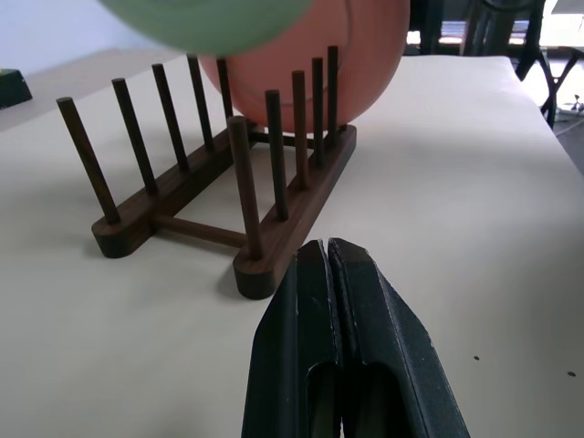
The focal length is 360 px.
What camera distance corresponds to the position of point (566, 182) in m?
0.288

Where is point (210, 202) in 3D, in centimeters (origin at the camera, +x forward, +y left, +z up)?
(28.6, 6.4, 1.5)

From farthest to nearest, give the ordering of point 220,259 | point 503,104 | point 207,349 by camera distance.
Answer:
point 503,104 → point 220,259 → point 207,349

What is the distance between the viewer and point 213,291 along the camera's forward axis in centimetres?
21.0

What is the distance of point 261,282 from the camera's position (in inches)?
7.71

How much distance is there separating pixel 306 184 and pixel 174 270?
0.346 feet

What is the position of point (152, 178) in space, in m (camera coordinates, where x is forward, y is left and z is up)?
(0.260, 0.100, 0.030)

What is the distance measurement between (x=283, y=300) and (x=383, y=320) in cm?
2.0

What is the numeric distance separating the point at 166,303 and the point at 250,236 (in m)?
0.063

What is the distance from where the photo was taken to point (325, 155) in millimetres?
301

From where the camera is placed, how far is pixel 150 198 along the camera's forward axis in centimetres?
26.0

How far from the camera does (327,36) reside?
0.268 metres

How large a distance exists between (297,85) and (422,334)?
0.602 ft

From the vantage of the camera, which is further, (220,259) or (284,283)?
(220,259)

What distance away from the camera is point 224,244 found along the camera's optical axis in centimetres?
23.2

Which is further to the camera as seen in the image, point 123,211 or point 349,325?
point 123,211

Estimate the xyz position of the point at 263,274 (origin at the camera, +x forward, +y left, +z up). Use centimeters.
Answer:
(19.4, 1.5, -2.9)

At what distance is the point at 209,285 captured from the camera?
21.4 centimetres

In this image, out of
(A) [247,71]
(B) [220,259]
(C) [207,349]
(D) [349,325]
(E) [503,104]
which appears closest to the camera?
(D) [349,325]

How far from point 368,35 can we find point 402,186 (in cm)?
11.7

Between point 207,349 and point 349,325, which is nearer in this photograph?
point 349,325

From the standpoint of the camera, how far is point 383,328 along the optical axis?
0.211 feet
